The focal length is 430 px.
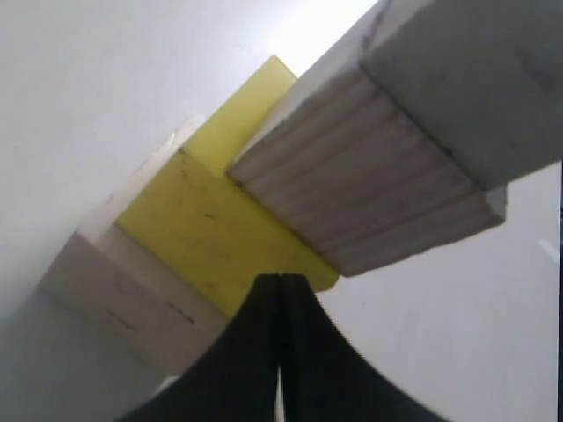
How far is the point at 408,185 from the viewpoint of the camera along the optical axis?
98mm

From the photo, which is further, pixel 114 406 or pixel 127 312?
pixel 114 406

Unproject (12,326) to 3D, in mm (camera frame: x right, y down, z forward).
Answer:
(-119, 60, 194)

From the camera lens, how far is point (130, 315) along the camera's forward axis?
0.589ft

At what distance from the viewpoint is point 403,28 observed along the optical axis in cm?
7.7

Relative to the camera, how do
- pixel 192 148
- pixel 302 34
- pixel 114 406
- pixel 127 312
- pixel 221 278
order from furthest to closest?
pixel 302 34 → pixel 114 406 → pixel 127 312 → pixel 221 278 → pixel 192 148

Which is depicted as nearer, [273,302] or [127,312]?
[273,302]

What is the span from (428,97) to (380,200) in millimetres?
29

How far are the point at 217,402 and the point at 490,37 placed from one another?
0.071 metres

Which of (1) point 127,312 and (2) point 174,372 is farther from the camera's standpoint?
(2) point 174,372

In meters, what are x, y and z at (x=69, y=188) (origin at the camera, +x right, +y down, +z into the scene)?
(-0.111, -0.002, 0.230)

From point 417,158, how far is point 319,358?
4.5 centimetres

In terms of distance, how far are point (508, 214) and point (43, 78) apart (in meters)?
0.479

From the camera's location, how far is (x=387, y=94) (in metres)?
0.085

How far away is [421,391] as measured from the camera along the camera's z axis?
0.321 metres

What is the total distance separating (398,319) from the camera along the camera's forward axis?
1.100 ft

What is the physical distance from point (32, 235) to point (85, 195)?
0.107 feet

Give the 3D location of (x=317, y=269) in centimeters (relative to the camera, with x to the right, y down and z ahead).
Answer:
(1.1, 2.3, 12.7)

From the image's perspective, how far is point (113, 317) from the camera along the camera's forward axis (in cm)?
19.1

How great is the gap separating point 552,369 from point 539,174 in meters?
0.272

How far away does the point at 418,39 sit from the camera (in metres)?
0.077

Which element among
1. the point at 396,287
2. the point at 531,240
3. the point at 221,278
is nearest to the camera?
the point at 221,278

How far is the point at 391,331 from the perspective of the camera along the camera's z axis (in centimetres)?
32.7
